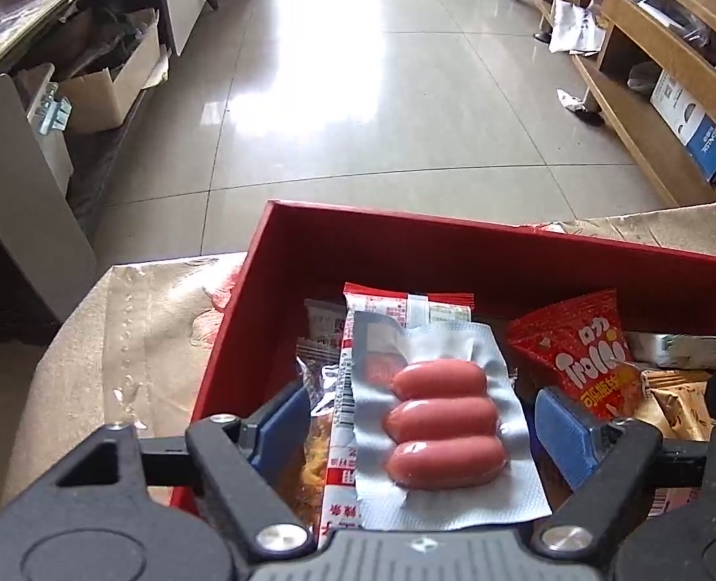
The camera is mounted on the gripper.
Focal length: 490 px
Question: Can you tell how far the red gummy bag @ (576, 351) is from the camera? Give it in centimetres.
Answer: 23.6

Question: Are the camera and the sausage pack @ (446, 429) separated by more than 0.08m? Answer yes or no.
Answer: yes

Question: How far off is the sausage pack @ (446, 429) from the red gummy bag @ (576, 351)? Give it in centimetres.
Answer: 11.0

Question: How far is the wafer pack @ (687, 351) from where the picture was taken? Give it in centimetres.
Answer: 19.4

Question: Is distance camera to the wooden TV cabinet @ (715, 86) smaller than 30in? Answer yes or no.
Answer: yes

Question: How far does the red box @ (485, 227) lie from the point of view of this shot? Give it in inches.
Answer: 9.2

